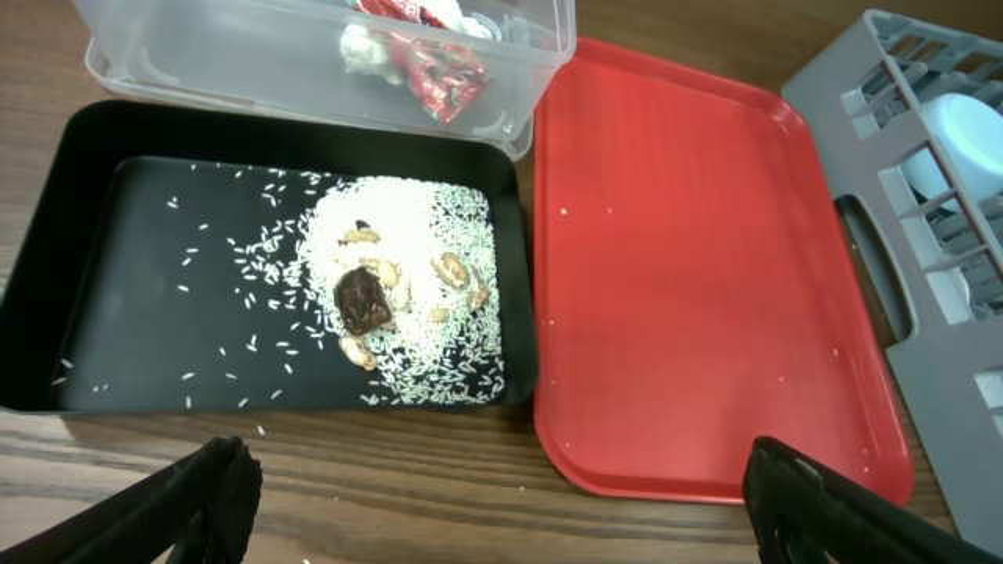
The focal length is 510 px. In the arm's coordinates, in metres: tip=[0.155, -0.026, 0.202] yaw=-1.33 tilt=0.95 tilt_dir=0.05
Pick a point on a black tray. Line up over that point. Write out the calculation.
Black tray: at (96, 310)
Where the gripper would land: (396, 513)
Offset right in the image: about -0.178 m
Offset up in the image: about 0.097 m
Image right, in the arm's axes = (cos(yaw), sin(yaw)) = (cos(-1.33), sin(-1.33)) = (0.238, -0.971)
Image up, in the arm's axes = (-sin(yaw), cos(yaw)) = (0.971, 0.238)
Move = offset right * image right + offset up * image up = -0.178 * (0.238, -0.971) + 0.097 * (0.971, 0.238) = (0.052, 0.196) m
New position = tip + move = (0.155, -0.026) + (0.052, 0.196) = (0.207, 0.170) m
Length of the move = sqrt(0.052^2 + 0.196^2) = 0.203 m
Already lined up (within 0.02 m)? 0.203 >= 0.02, so no
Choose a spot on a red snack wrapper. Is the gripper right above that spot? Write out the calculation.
Red snack wrapper: at (447, 72)
Where the gripper would land: (396, 513)
Offset right in the image: about -0.001 m
Offset up in the image: about 0.268 m
Image right, in the arm's axes = (cos(yaw), sin(yaw)) = (cos(-1.33), sin(-1.33)) = (0.238, -0.971)
Image up, in the arm's axes = (-sin(yaw), cos(yaw)) = (0.971, 0.238)
Move = offset right * image right + offset up * image up = -0.001 * (0.238, -0.971) + 0.268 * (0.971, 0.238) = (0.260, 0.065) m
New position = tip + move = (0.155, -0.026) + (0.260, 0.065) = (0.415, 0.039) m
Length of the move = sqrt(0.260^2 + 0.065^2) = 0.268 m
Lined up (within 0.02 m)? 0.268 >= 0.02, so no
